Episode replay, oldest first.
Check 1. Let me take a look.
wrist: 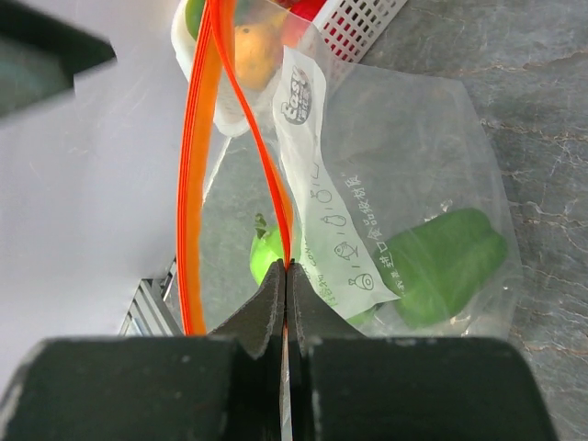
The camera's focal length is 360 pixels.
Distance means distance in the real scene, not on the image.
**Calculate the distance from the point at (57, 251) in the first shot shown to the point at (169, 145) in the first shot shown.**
They're about 23.2 cm apart.

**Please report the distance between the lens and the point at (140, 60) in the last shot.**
I'd say 46.9 cm.

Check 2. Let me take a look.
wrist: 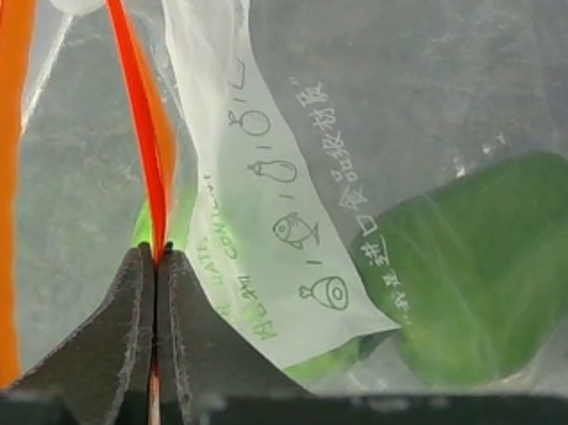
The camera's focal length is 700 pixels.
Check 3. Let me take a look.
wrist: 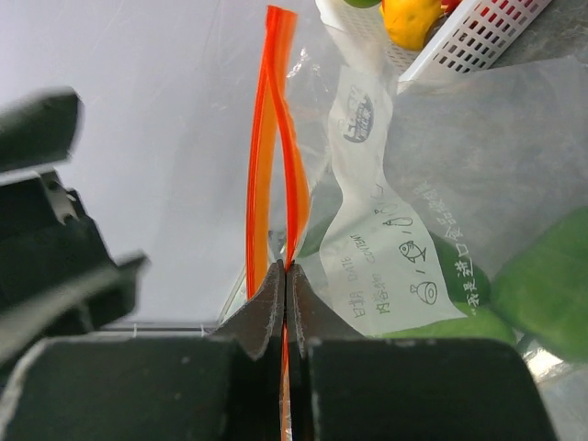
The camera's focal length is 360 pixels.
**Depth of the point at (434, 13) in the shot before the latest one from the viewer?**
About 34.1 cm from the camera.

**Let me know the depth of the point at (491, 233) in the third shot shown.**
31.8 cm or so.

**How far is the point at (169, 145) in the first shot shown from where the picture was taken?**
Somewhere near 55.3 cm.

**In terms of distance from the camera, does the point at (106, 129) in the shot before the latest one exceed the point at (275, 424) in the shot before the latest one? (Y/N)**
Y

